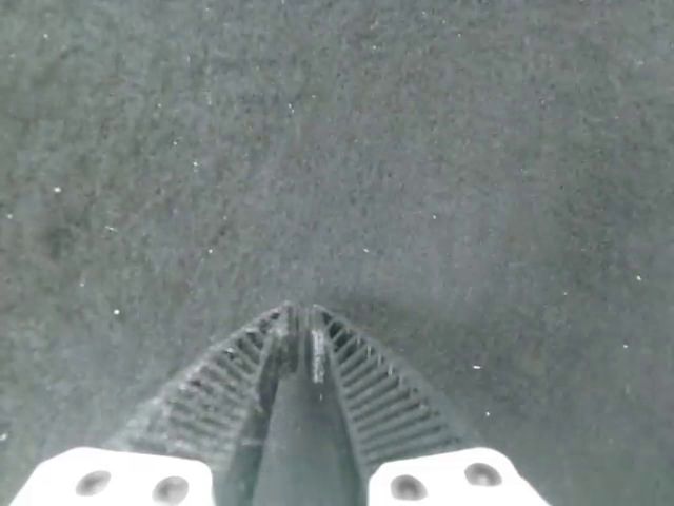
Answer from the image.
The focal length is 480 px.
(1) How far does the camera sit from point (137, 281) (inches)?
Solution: 5.4 in, roughly.
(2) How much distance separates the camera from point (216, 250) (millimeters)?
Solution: I'd say 140 mm.
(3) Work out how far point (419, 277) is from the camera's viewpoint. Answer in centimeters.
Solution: Somewhere near 14.6 cm.
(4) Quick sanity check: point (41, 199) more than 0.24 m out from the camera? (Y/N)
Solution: N
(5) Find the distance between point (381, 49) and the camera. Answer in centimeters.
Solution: Close to 15.0 cm.
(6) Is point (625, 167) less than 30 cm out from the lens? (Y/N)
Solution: Y
